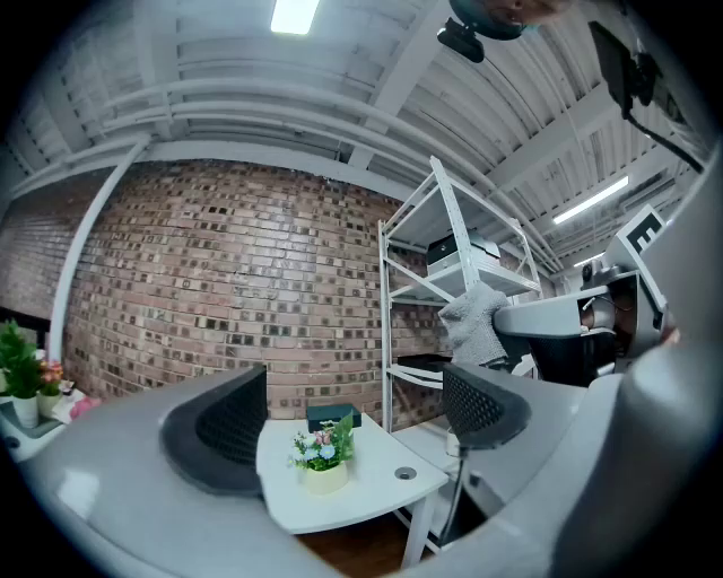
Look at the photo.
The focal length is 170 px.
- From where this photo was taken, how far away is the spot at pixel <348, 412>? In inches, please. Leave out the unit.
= 26.8
